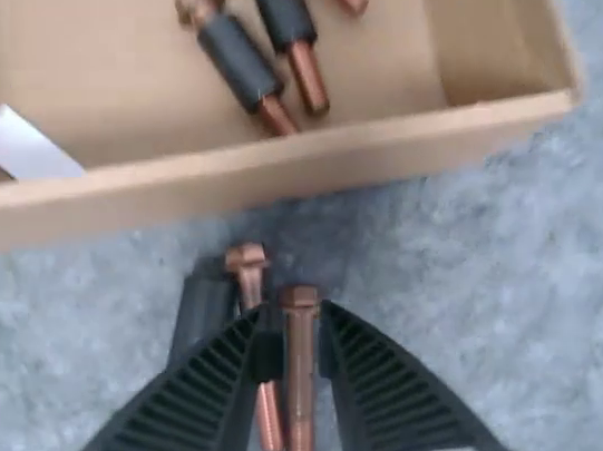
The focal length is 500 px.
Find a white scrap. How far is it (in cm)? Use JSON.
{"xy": [23, 147], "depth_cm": 18.1}
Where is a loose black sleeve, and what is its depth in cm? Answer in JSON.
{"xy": [203, 303], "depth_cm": 16.9}
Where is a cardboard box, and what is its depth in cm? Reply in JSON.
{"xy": [292, 168], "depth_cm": 13.8}
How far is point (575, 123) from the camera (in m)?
0.213
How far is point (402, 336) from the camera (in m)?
0.192
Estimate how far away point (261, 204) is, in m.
0.190
